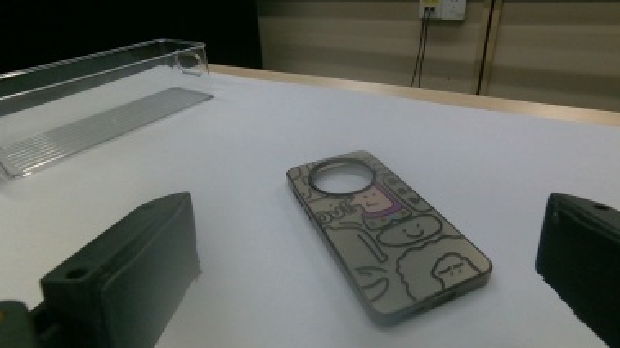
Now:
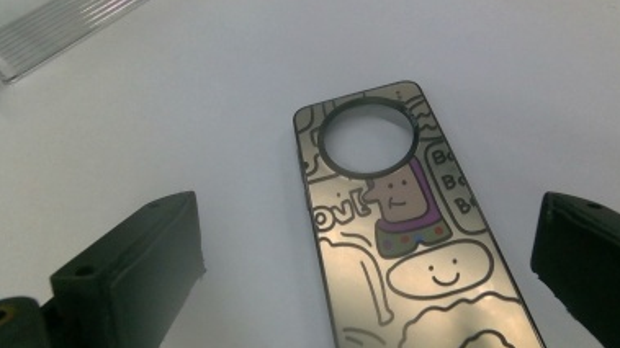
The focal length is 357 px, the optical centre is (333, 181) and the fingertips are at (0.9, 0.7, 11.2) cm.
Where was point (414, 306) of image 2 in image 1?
[399, 249]
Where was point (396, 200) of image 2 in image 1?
[371, 202]
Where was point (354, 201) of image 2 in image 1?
[343, 207]
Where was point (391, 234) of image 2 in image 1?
[373, 218]
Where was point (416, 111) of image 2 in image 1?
[371, 163]
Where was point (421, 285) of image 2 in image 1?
[400, 239]
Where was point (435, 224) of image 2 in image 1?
[400, 210]
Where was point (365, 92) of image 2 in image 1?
[334, 157]
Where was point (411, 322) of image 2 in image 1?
[400, 258]
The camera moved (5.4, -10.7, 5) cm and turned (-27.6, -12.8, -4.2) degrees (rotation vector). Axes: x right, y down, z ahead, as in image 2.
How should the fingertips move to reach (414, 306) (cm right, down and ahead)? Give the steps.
Match in image 1: (399, 249)
Lens distortion: small
With the camera's turn undone = (399, 249) rotated by (27.6, 12.8, 4.2) degrees = (492, 80)
Parallax in y = 80 - 306 = -226 px
Pixels from centre = 80 - 181 = -101 px
Depth = (focal length * move down - pixels from centre * move ahead) / parallax = (357 * (-10.7) - (-101) * 5) / (-226) = (-3819.9 - (-505)) / (-226) = -3314.9 / (-226) = 14.7 cm
Right of the camera = (x - centre x) * depth / focal length = (414 - 333) * 14.7 / 357 = 3.3 cm
Down from the camera = (y - centre y) * depth / focal length = (306 - 181) * 14.7 / 357 = 5.1 cm
From the fingertips = (right, down, depth) - fingertips = (3.3, 5.1, 14.7) - (0.9, 0.7, 11.2) = (2.4, 4.4, 3.5) cm
If I closed now, would that point be between the fingertips? no
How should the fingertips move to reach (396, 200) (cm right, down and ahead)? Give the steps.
Match in image 1: (371, 202)
Lens distortion: small
With the camera's turn undone = (371, 202) rotated by (27.6, 12.8, 4.2) degrees = (470, 22)
Parallax in y = 22 - 200 = -178 px
Pixels from centre = 22 - 181 = -159 px
Depth = (focal length * move down - pixels from centre * move ahead) / parallax = (357 * (-10.7) - (-159) * 5) / (-178) = (-3819.9 - (-795)) / (-178) = -3024.9 / (-178) = 17.0 cm
Right of the camera = (x - centre x) * depth / focal length = (396 - 333) * 17.0 / 357 = 3.0 cm
Down from the camera = (y - centre y) * depth / focal length = (200 - 181) * 17.0 / 357 = 0.9 cm
From the fingertips = (right, down, depth) - fingertips = (3.0, 0.9, 17.0) - (0.9, 0.7, 11.2) = (2.1, 0.2, 5.8) cm
If I closed now, would that point be between the fingertips? no
